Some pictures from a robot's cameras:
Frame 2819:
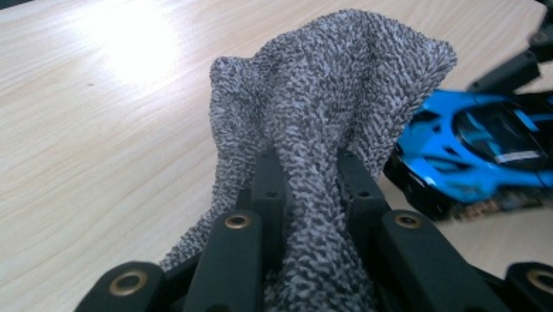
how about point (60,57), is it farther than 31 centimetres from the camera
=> nope
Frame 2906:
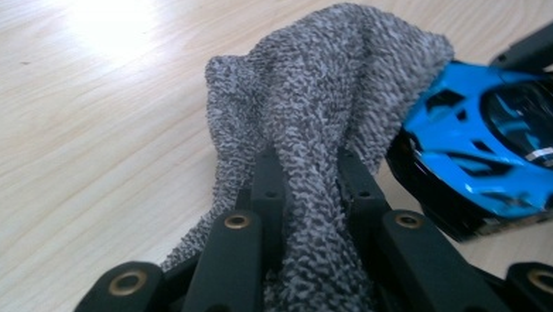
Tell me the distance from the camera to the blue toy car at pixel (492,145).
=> approximately 10.8 centimetres
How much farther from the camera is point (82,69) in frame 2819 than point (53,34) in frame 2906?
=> 3.1 centimetres
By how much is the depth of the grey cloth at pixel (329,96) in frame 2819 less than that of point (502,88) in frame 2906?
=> 2.4 centimetres
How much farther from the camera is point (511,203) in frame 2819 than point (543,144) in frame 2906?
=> 2.7 centimetres
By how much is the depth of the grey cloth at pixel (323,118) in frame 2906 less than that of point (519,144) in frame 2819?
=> 5.0 centimetres
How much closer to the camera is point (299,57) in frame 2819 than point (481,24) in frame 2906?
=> 19.7 centimetres
